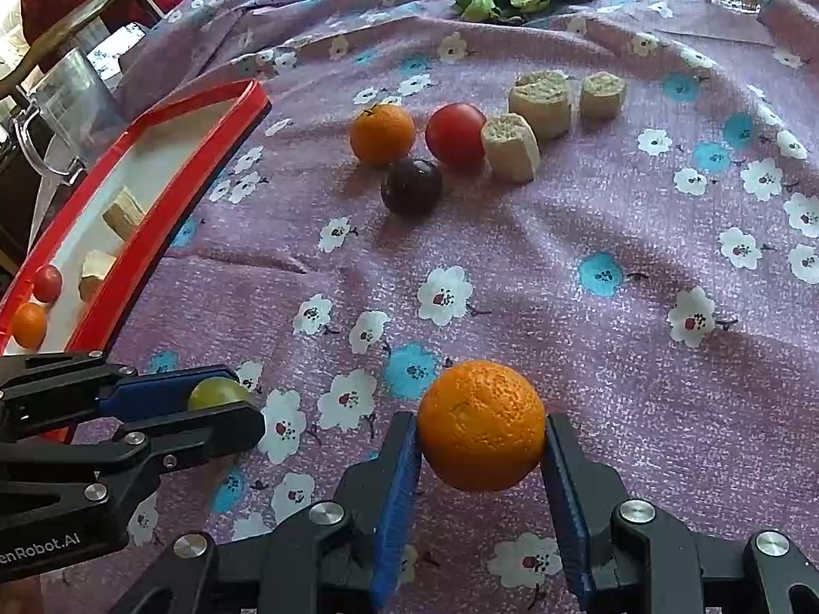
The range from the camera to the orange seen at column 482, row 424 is 4.2 in.
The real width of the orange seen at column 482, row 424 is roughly 1.2 in.
